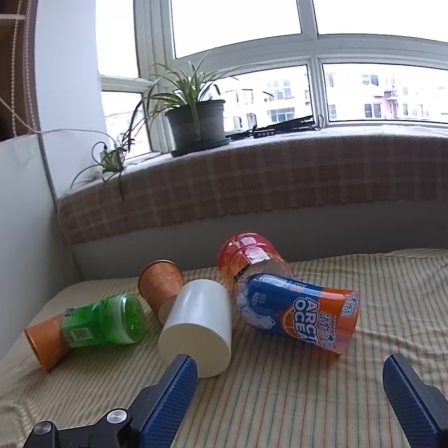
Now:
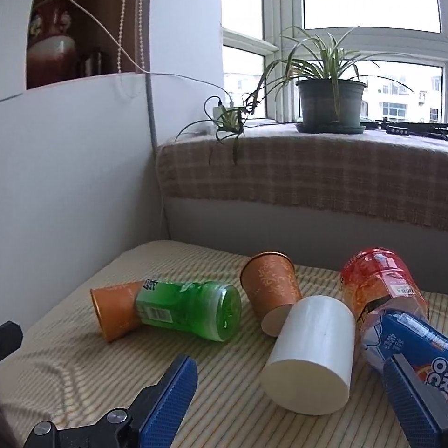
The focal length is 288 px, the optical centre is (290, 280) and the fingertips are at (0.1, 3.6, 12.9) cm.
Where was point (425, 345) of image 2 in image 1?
[284, 292]
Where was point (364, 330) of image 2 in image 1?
[236, 298]
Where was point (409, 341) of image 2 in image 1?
[270, 293]
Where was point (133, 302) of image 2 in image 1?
[59, 330]
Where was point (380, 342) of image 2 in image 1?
[249, 302]
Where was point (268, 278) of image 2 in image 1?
[156, 281]
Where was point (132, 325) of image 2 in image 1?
[63, 352]
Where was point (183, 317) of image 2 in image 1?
[99, 330]
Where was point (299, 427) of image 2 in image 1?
[202, 389]
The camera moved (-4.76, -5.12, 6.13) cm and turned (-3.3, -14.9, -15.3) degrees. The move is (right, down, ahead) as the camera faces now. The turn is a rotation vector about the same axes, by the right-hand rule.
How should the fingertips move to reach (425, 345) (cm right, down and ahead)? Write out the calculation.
In image 1: (284, 292)
Lens distortion: too large to triangulate
Estimated depth ≈ 22.1 cm
Right of the camera ≈ 11.4 cm
Down from the camera ≈ 5.5 cm
From the fingertips = (right, down, depth) - fingertips = (11.4, 5.5, 22.1) - (0.1, 3.6, 12.9) = (11.3, 1.9, 9.2) cm
Between the fingers? no
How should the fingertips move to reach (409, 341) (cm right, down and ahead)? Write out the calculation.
In image 1: (270, 293)
Lens distortion: too large to triangulate
Estimated depth ≈ 22.8 cm
Right of the camera ≈ 10.1 cm
Down from the camera ≈ 5.2 cm
From the fingertips = (right, down, depth) - fingertips = (10.1, 5.2, 22.8) - (0.1, 3.6, 12.9) = (10.0, 1.6, 9.9) cm
Between the fingers? no
